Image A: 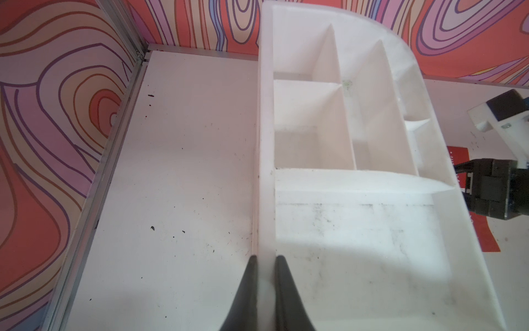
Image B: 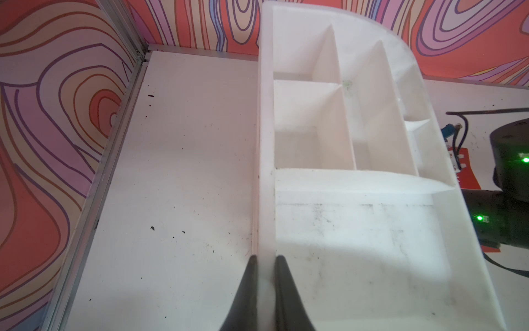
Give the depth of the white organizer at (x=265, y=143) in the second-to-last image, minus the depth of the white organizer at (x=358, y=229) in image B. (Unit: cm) -4.8 centimetres
